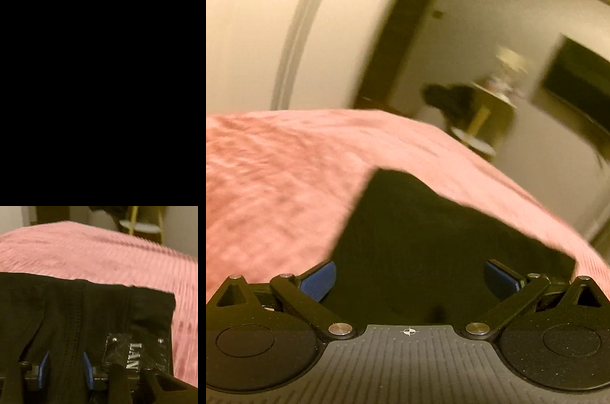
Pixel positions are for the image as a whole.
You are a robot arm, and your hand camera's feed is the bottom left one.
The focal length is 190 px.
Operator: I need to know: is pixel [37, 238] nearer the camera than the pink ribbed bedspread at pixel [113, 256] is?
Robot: no
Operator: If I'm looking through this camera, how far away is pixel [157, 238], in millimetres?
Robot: 1699 millimetres
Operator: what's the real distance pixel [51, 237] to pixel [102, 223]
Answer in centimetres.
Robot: 137.5 centimetres
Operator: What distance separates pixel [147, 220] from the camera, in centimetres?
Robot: 170.2 centimetres
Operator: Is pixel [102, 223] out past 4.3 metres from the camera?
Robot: no
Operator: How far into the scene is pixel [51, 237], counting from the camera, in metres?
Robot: 0.487 metres
